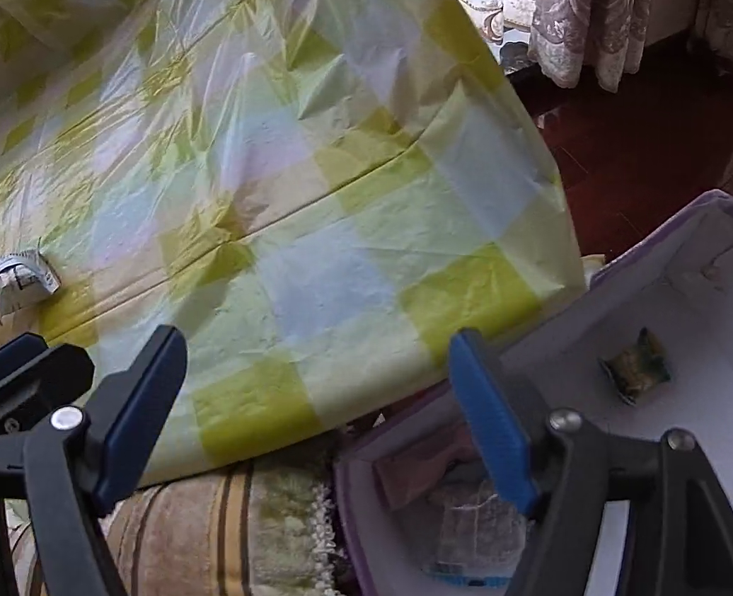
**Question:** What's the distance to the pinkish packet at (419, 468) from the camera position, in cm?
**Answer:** 27.4 cm

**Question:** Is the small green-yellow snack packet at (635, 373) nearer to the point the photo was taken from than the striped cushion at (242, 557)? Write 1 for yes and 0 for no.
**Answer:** 0

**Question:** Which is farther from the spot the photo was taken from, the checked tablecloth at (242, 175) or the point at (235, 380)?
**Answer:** the checked tablecloth at (242, 175)

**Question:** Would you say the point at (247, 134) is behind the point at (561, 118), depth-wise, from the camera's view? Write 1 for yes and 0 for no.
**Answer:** 0

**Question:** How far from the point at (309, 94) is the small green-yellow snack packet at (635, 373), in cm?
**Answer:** 31.4 cm

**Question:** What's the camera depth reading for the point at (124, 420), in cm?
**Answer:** 7.6 cm

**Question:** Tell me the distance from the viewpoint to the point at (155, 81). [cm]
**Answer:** 34.5 cm

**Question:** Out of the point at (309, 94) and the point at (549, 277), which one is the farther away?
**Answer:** the point at (309, 94)

